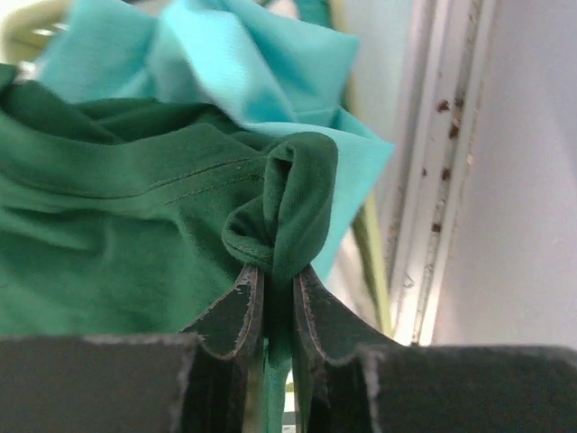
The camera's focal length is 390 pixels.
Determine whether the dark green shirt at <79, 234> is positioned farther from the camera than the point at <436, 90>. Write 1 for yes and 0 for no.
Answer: 0
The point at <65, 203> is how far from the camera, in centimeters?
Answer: 16.7 centimeters
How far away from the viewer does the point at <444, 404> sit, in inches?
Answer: 1.2 inches
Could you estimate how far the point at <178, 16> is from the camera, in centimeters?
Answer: 17.8 centimeters
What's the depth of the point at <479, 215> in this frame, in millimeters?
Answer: 314 millimeters
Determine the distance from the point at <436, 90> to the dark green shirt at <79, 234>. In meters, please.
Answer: 0.282 meters
